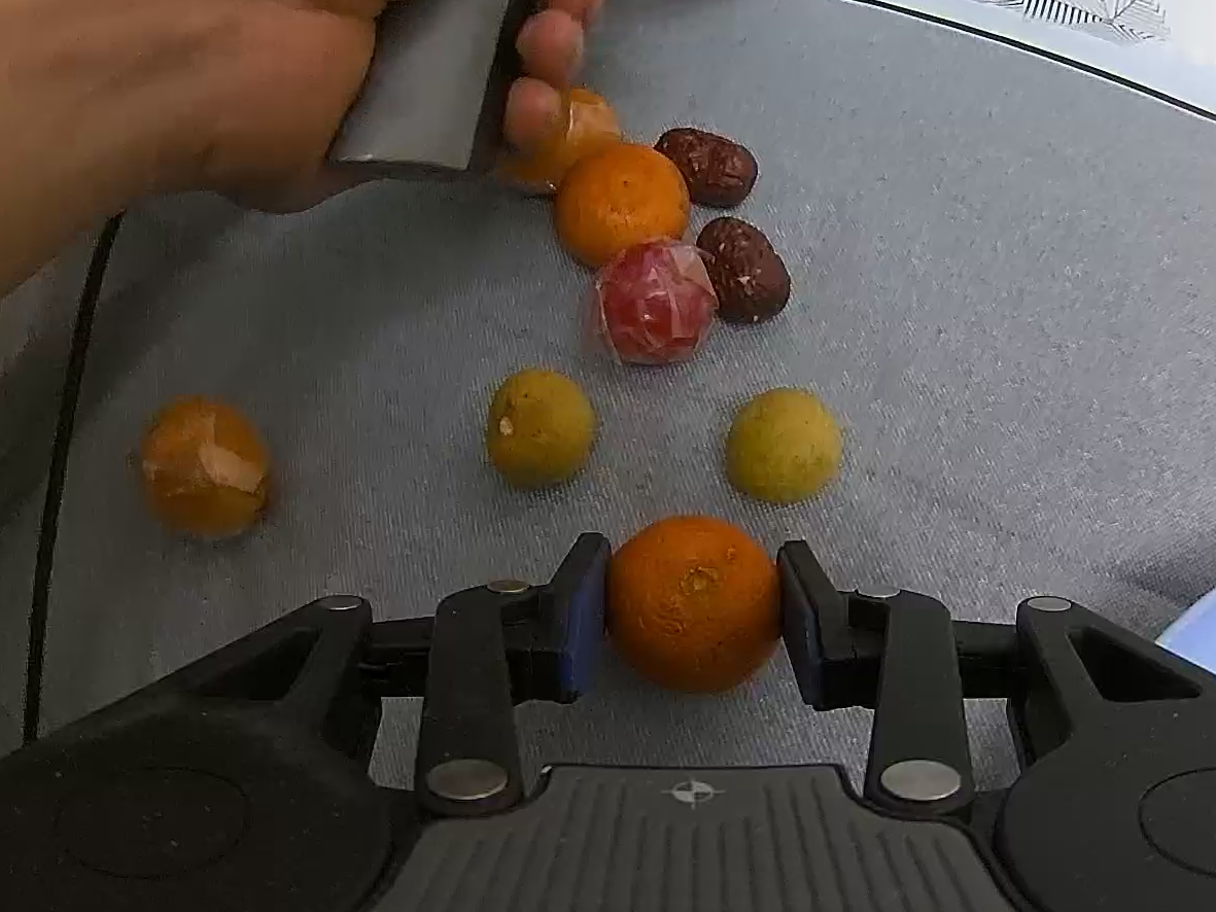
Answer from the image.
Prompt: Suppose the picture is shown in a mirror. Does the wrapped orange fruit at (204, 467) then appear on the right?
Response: yes

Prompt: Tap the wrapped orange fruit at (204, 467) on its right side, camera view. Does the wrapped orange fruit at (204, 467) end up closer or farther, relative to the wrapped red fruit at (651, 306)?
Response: farther

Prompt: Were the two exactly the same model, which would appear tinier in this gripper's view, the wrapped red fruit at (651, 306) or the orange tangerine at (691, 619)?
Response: the wrapped red fruit

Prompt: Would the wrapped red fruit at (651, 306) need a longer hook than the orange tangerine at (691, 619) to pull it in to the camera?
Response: yes

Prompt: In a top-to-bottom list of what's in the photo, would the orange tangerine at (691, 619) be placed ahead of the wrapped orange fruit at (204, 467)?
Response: no

